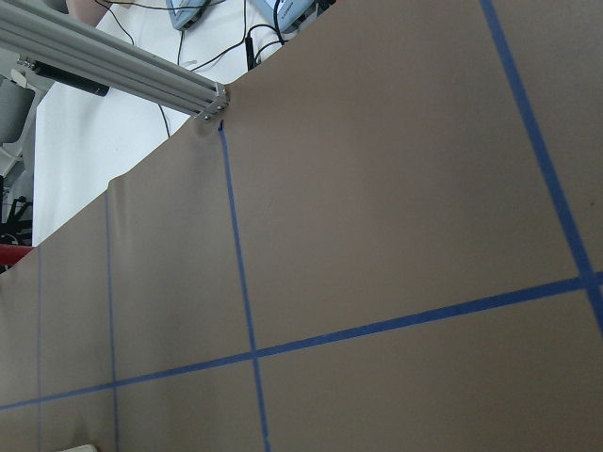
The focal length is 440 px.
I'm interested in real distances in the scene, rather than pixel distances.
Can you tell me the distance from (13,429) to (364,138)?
4.087 feet

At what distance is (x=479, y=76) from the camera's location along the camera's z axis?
0.41 meters

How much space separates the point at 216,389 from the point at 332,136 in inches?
15.14

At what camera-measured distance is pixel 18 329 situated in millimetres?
1215

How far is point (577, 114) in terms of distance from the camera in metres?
0.35

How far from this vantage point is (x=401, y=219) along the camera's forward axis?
1.477ft

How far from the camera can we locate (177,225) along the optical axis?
73.0 cm

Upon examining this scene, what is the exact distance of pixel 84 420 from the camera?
2.888 ft

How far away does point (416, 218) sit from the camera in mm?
439

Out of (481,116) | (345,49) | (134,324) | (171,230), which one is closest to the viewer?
(481,116)

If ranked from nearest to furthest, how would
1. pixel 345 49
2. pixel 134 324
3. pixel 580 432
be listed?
1. pixel 580 432
2. pixel 345 49
3. pixel 134 324

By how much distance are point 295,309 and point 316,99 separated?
10.39 inches

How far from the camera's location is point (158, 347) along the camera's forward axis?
72.5 centimetres

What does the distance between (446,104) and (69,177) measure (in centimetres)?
127.5

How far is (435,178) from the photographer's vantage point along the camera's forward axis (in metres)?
0.43

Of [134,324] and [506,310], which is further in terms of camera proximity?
[134,324]

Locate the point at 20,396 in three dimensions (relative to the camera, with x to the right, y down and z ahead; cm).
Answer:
(-74.8, 45.7, 114.8)

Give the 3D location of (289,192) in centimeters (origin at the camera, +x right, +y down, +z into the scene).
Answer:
(-1.7, -4.1, 56.2)

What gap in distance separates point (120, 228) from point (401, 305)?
63.6 cm

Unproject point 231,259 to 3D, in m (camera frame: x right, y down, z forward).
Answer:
(-0.102, 0.050, 0.625)

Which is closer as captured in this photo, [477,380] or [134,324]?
[477,380]

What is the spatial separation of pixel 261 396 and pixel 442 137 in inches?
14.98

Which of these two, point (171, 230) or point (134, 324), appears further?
point (134, 324)
